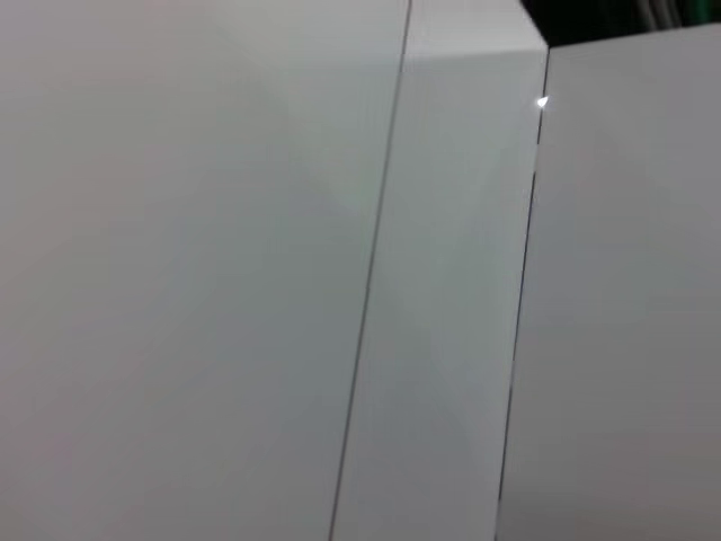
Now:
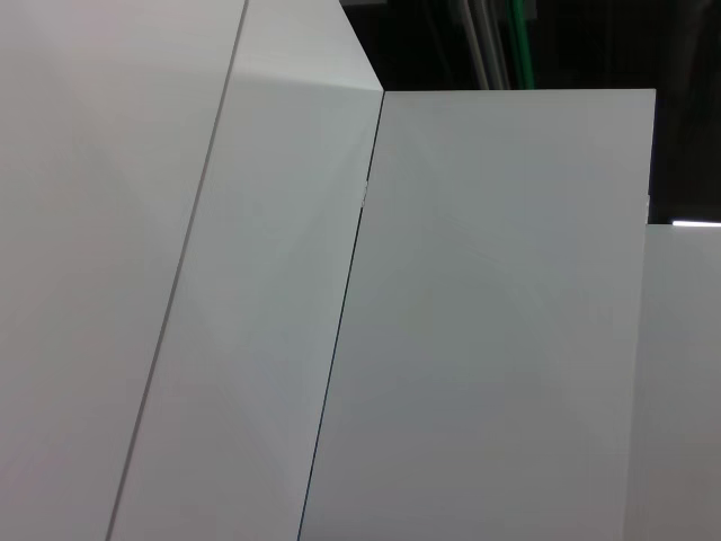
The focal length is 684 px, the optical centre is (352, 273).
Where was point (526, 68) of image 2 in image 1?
[700, 3]
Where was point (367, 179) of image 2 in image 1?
[538, 144]
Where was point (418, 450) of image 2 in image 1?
[616, 417]
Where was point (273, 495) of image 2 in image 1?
[471, 462]
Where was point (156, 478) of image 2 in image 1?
[367, 446]
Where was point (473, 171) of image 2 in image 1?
[655, 123]
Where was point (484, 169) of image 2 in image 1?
[667, 119]
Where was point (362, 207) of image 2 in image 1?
[534, 173]
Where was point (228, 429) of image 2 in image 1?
[425, 401]
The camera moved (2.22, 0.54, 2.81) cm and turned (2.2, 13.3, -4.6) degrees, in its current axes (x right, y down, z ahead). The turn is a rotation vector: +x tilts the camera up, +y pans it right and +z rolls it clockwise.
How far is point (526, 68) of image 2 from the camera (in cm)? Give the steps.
Match in image 1: (700, 3)
Lens distortion: small
Without the rotation = (700, 3) rotated by (-2.2, -13.3, 4.6) degrees = (532, 74)
Shift in x = 532 − 526 = 6 px, too small to triangulate
Depth by eye ≈ 381.4 cm
